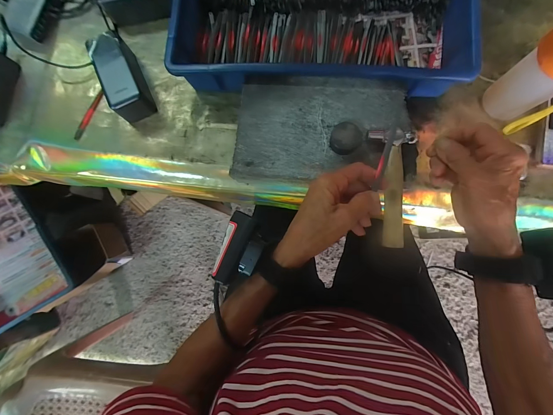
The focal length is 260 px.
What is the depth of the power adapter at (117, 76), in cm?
41.9
